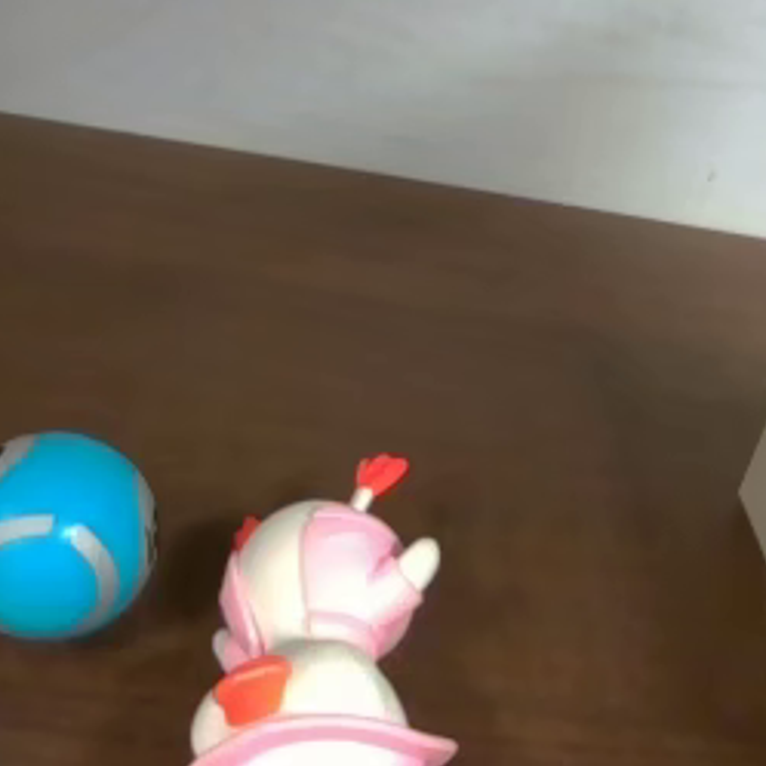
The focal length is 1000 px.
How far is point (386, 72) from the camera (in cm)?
59.1
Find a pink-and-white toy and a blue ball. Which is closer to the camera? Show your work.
Pink-and-white toy: at (312, 764), depth ≈ 22.7 cm
Blue ball: at (50, 506), depth ≈ 26.5 cm
Comparison: 22.7 < 26.5
Closer to the camera: pink-and-white toy
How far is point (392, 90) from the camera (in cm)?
59.7
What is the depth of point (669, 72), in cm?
58.4
